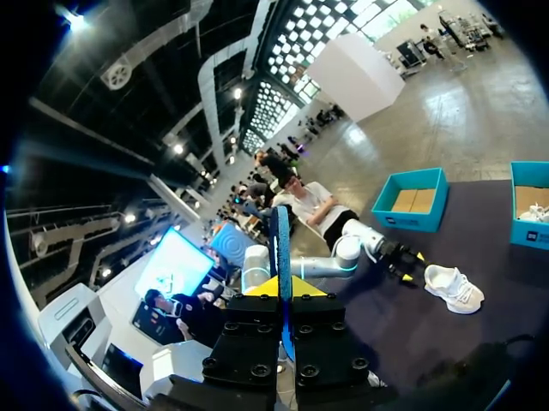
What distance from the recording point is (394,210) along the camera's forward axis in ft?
3.116

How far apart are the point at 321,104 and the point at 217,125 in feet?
14.381

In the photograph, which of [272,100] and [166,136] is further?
[272,100]

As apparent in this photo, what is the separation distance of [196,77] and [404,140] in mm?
5805

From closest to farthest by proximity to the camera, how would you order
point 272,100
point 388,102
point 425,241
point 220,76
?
1. point 425,241
2. point 388,102
3. point 220,76
4. point 272,100

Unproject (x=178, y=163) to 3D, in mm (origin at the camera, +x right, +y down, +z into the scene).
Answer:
(-4338, -1878, 6184)

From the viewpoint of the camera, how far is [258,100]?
6.957 meters

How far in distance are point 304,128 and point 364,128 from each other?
10.371 ft

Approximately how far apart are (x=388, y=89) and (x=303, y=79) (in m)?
3.364

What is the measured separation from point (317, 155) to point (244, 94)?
14.165 feet

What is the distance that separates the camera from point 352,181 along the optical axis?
3.376 metres

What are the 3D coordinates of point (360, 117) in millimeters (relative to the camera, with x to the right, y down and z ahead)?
(2547, -3195, 5252)

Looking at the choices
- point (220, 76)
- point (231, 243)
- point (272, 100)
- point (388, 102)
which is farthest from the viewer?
point (272, 100)

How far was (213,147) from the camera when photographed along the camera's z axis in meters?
7.129

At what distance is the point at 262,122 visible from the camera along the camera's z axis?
24.211 ft

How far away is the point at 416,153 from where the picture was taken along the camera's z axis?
223.0 cm

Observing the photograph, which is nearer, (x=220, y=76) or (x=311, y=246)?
(x=311, y=246)

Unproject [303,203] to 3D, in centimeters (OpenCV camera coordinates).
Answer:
(18.4, -7.9, 199.5)

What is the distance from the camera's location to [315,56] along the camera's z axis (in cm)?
459.9

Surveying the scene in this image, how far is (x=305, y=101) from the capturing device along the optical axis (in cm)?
661.0

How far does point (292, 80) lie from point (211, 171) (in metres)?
5.230

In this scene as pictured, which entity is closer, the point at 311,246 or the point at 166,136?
the point at 311,246

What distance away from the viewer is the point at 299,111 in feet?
22.749
